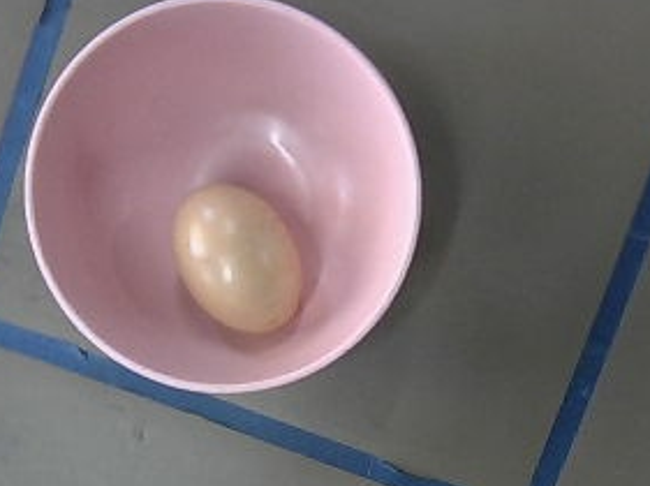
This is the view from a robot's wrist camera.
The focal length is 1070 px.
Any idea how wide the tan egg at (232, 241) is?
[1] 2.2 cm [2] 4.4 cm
[2]
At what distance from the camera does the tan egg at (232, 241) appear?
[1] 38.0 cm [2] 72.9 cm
[1]
